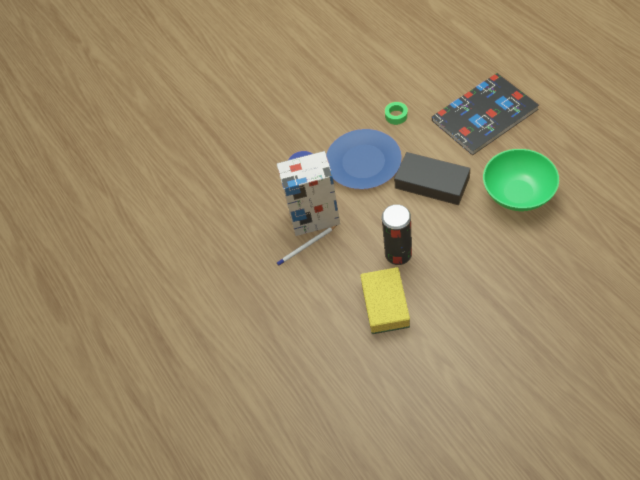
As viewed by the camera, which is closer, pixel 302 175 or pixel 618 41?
pixel 302 175

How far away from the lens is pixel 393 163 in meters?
1.636

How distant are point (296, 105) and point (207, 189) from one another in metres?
0.289

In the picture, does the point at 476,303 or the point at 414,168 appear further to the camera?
the point at 414,168

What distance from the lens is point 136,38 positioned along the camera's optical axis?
1.956m

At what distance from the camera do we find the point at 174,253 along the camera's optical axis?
5.219ft

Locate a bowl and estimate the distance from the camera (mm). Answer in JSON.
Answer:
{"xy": [520, 179], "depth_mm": 1587}

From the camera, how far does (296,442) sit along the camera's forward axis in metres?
1.348

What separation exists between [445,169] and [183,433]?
0.718m

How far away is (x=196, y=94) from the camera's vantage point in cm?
182.7

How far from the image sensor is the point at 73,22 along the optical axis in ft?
6.617

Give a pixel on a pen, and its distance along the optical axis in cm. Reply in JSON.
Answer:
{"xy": [305, 245], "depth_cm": 155.5}

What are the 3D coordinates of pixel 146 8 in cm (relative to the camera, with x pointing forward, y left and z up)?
(201.4, 44.4, 59.3)

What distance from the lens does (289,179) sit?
1456mm

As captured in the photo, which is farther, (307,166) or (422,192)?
(422,192)

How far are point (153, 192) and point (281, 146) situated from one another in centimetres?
29.2

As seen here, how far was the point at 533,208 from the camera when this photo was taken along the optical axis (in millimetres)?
1503

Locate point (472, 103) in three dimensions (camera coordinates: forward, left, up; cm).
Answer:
(169.7, -32.9, 29.4)

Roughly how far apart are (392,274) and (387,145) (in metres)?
0.332
